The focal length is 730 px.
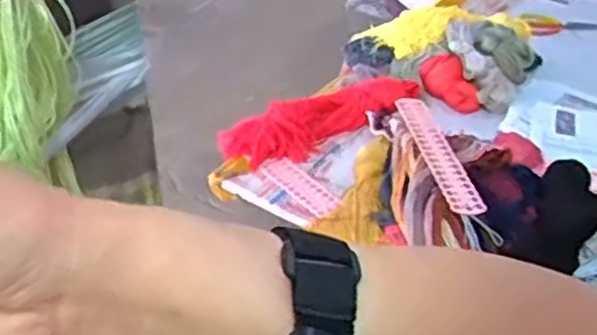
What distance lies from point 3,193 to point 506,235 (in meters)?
0.958

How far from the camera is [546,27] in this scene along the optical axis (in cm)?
165.5

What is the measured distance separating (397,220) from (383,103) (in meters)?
0.321

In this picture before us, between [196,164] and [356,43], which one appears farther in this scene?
[196,164]

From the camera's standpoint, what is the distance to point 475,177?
1167 millimetres

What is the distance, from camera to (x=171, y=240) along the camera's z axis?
0.768 feet

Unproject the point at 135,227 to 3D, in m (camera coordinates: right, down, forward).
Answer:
(-0.051, 0.018, 0.229)

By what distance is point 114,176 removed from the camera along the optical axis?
50.1 cm

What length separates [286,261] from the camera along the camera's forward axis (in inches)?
9.75

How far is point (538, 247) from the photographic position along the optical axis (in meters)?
1.102

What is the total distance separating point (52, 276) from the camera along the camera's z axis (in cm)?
21.5

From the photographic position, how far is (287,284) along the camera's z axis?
0.799ft

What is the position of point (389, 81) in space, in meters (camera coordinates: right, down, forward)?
(0.176, -0.168, 1.402)

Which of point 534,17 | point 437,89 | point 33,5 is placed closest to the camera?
point 33,5

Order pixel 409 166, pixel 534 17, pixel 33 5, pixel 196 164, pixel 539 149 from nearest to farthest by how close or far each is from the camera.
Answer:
pixel 33 5, pixel 409 166, pixel 539 149, pixel 534 17, pixel 196 164

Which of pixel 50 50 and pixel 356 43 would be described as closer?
pixel 50 50

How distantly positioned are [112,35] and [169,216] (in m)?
0.131

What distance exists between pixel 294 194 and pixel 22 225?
1.031 meters

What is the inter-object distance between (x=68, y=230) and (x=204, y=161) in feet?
6.221

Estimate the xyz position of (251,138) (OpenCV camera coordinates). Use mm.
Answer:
(-85, -53, 1326)

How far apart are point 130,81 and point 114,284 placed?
0.153m

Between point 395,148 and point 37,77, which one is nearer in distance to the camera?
point 37,77

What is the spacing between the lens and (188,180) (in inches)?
80.35
